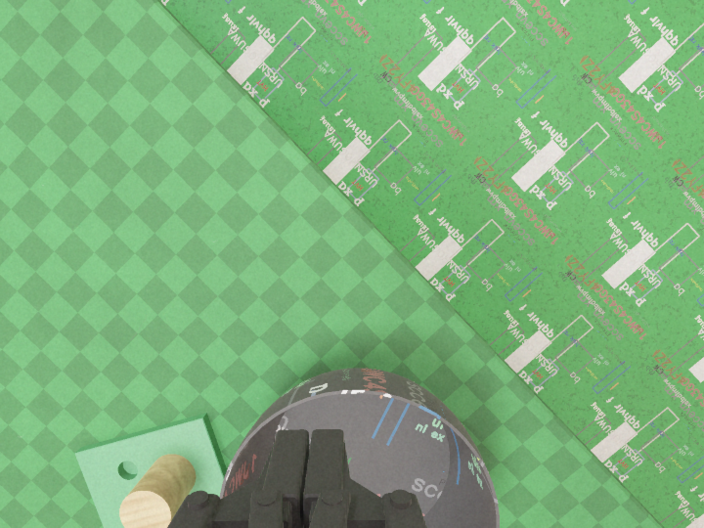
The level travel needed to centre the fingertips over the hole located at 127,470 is 0.18 m.
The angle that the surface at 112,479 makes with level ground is 0°.
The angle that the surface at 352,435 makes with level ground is 0°.
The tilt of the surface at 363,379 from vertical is 3°.
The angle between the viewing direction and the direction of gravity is 8°.
